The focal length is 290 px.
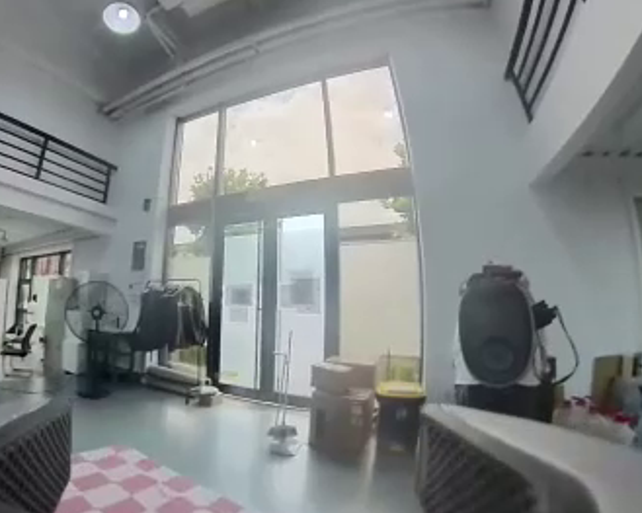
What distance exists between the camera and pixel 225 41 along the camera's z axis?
12.633 feet

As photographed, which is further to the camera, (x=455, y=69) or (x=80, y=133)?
(x=80, y=133)

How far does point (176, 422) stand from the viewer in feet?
7.94

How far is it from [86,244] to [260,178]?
11.828ft

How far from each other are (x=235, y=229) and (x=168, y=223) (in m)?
1.27

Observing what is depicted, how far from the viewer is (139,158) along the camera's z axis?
4.22 m

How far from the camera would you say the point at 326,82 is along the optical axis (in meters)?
3.86

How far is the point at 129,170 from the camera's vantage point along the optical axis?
424.7 cm

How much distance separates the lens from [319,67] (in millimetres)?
3793

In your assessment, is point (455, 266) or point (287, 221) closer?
point (455, 266)

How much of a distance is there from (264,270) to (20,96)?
180.06 inches

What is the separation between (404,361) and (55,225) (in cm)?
553.9

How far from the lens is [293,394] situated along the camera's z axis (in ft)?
10.66

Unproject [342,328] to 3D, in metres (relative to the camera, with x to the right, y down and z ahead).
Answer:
(0.252, 0.790, 3.261)

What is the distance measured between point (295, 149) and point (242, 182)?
2.798 feet

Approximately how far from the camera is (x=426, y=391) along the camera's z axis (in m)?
2.73

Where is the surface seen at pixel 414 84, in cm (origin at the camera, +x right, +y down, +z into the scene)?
(116.4, -195.8, 324.6)

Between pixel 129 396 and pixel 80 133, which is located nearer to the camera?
pixel 129 396

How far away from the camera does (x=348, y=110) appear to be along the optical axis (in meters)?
3.71

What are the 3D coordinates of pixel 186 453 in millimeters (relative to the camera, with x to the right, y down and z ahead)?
(-965, 1566, 1851)

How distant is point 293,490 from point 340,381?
3.295ft
